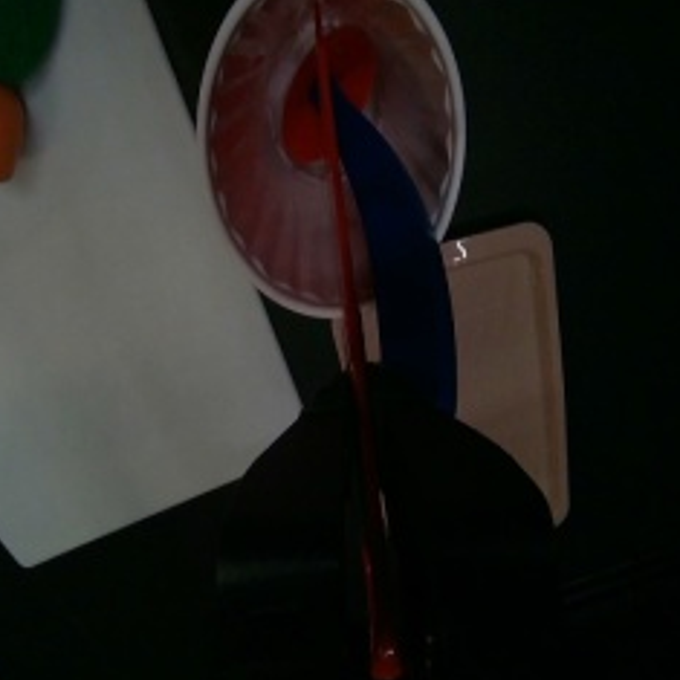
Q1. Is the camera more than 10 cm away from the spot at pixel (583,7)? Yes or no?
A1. yes

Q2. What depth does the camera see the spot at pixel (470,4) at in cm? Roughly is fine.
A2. 28

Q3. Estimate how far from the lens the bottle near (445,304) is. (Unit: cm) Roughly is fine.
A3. not in the image

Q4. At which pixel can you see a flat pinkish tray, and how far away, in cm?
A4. (519,340), 36 cm

